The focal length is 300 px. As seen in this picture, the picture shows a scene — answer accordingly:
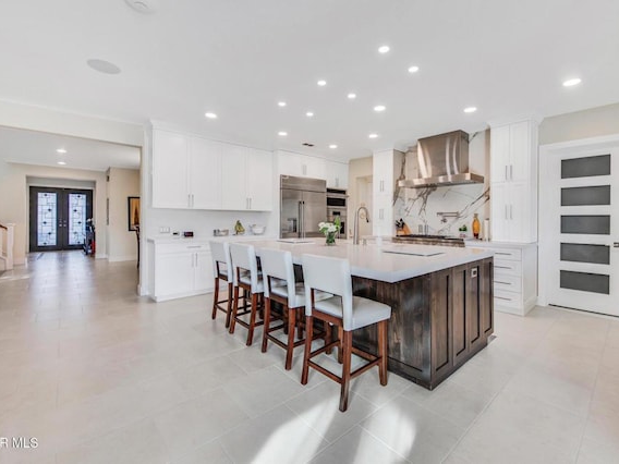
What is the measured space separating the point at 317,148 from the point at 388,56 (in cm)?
337

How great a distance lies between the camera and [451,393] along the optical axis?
2.10 meters

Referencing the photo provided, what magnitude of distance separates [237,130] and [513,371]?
15.2 feet

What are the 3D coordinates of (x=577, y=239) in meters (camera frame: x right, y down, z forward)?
(3.61, 0.09, 4.04)

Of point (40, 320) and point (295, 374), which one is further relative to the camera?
point (40, 320)

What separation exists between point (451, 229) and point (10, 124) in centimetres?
650

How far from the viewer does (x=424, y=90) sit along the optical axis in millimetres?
3338

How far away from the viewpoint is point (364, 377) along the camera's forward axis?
2.32 meters

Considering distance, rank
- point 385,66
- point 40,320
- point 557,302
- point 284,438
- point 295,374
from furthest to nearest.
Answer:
1. point 557,302
2. point 40,320
3. point 385,66
4. point 295,374
5. point 284,438

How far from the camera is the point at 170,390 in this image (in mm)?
2147

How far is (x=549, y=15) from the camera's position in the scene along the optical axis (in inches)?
83.7

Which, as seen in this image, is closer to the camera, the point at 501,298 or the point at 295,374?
the point at 295,374

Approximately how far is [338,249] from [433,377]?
130cm

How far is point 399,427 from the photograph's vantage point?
177 cm

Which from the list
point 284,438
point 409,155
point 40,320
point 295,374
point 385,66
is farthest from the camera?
point 409,155

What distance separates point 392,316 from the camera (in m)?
2.33

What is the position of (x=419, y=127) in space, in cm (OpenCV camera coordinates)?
(171, -163, 467)

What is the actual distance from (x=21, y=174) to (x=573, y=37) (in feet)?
37.7

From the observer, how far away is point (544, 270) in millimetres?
4219

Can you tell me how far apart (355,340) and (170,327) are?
2.12 m

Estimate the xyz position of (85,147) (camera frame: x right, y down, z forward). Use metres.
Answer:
(-4.85, -1.83, 6.43)

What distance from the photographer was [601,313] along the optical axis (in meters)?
3.87

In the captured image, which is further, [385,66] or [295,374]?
[385,66]
